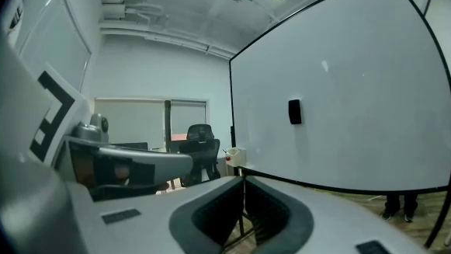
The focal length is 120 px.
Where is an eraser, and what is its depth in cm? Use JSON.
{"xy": [294, 111], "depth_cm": 49.0}
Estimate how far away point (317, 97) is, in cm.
43.6
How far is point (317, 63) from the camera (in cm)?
42.6
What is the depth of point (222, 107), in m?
2.617
